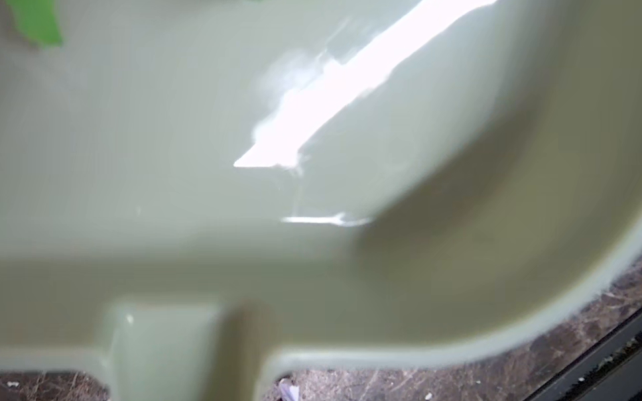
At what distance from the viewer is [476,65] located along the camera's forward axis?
0.234 ft

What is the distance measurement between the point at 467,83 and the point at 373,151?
0.56 inches

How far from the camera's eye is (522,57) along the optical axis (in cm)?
7.0

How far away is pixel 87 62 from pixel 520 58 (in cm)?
5.8

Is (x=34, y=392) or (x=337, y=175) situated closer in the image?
(x=337, y=175)

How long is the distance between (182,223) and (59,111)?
0.081 ft

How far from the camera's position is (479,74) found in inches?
2.81

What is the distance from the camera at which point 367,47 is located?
2.69 inches

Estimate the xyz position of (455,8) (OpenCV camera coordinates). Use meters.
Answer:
(0.016, -0.023, 0.069)

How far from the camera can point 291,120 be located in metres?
0.069

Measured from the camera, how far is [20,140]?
5.9 cm

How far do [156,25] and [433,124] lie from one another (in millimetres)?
41

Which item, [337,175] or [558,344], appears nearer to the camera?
[337,175]

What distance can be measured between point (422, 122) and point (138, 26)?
42 mm

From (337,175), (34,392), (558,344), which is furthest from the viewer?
(558,344)

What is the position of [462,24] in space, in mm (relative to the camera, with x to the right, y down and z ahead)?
(17, -22, 70)

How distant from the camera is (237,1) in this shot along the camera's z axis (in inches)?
2.44

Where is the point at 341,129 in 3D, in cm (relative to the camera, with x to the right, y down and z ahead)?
(0.2, -1.0, 7.1)

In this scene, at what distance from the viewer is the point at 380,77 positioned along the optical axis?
0.230 ft

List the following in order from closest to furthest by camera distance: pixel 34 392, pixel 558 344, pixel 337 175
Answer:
pixel 337 175, pixel 34 392, pixel 558 344

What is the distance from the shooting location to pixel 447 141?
0.072 m

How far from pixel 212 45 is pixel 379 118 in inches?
1.03
